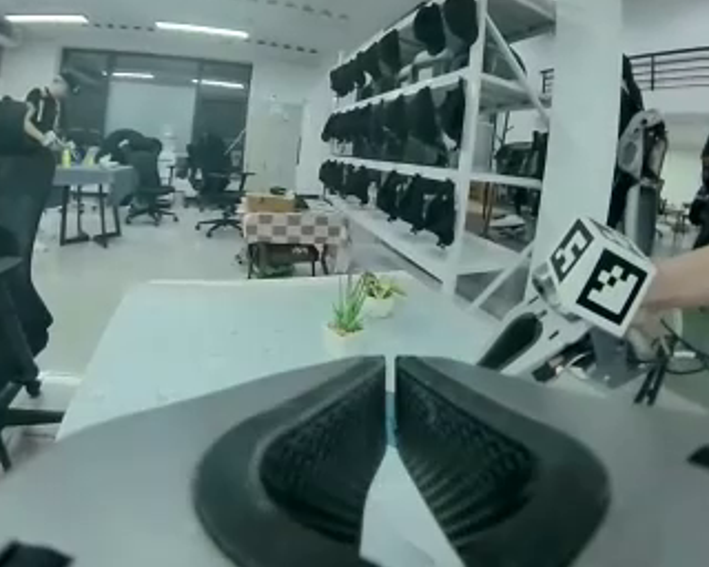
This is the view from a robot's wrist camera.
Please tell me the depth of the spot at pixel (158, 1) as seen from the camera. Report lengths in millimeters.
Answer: 3013 millimeters
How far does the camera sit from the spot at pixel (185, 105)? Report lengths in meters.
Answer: 4.140 meters
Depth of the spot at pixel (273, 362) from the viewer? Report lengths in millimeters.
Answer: 482 millimeters
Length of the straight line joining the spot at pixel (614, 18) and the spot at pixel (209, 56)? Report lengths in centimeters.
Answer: 490.4 centimeters
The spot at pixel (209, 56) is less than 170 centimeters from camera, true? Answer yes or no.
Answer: No
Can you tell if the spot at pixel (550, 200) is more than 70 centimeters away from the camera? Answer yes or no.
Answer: Yes
